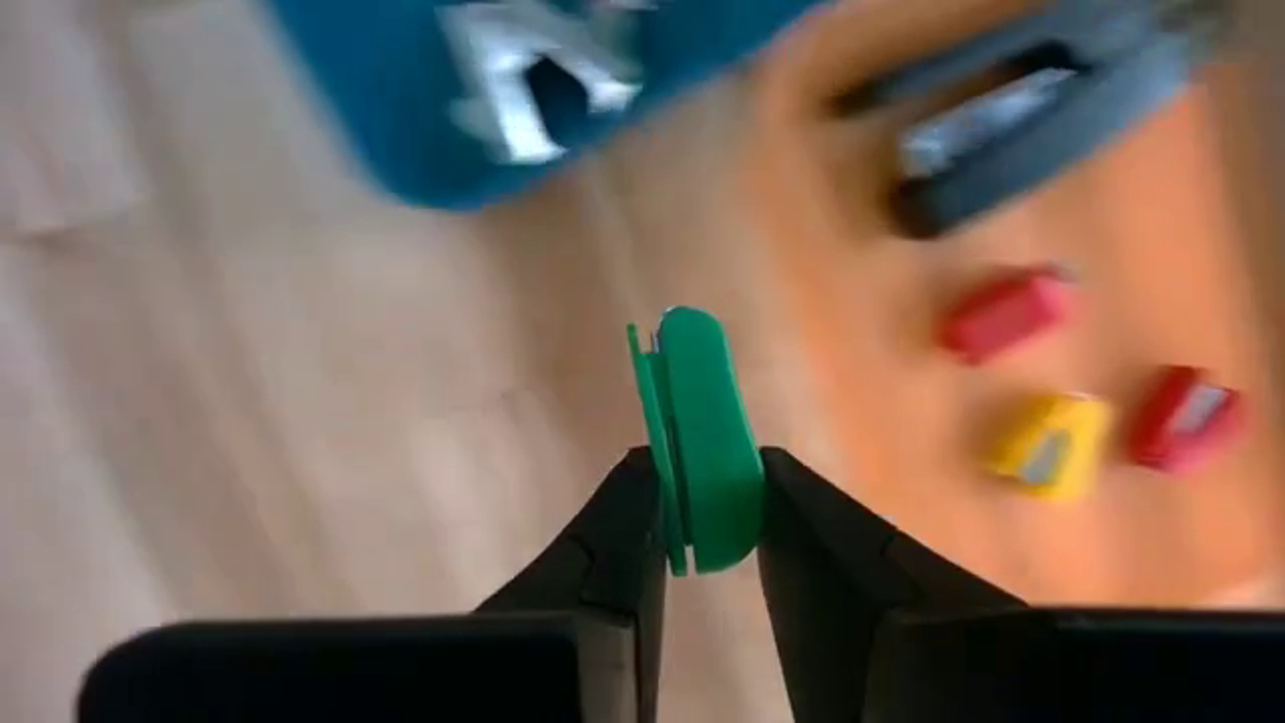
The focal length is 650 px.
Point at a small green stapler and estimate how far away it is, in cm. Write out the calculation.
Position in the image: (695, 446)
Endpoints: (678, 306), (725, 569)
Span in pixels = sqrt((725 - 678)^2 + (569 - 306)^2) = 267 px
Real span ≈ 4.1 cm
Distance from the camera = focal length * real span / span in pixels = 650 * 4.1 / 267 = 10.0 cm
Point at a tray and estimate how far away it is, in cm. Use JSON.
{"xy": [1125, 501], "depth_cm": 24.5}
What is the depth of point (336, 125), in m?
0.195
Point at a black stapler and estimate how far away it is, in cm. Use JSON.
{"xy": [1024, 131], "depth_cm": 19.3}
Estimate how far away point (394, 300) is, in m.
0.204
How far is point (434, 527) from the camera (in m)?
0.214
